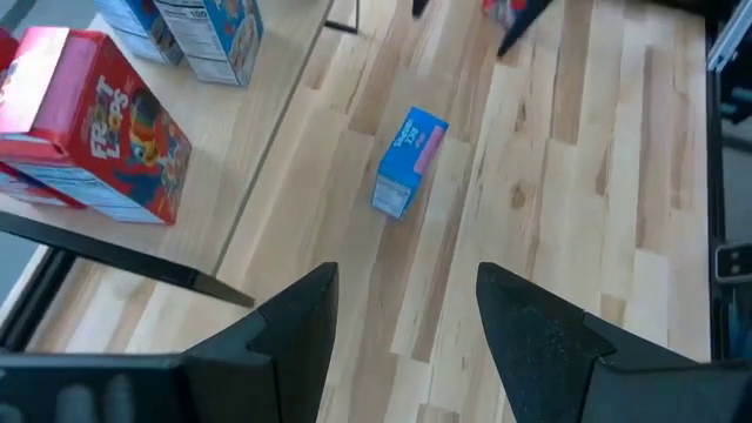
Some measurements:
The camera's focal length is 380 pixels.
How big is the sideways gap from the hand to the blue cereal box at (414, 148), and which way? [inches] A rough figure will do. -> right: 1
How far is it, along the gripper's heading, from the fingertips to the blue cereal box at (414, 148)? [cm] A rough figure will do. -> 26
